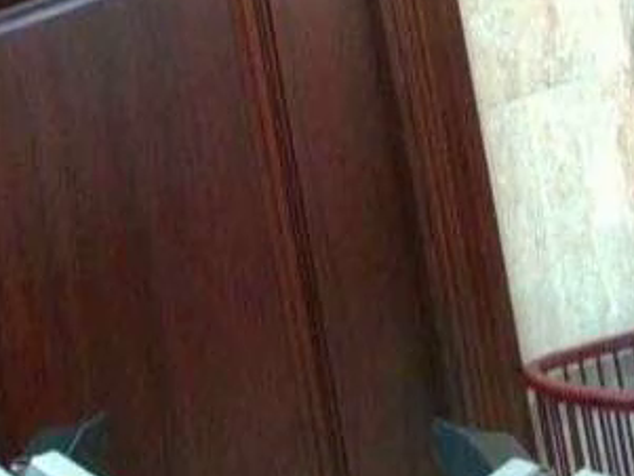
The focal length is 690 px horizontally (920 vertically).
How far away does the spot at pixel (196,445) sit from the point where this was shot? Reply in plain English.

In camera coordinates, the spot at pixel (196,445) has a depth of 84.0 centimetres.

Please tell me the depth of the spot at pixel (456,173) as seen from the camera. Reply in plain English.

The distance between the lens and the spot at pixel (456,173) is 72.1 centimetres.

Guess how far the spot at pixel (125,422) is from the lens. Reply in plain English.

The spot at pixel (125,422) has a depth from the camera of 83.5 centimetres.

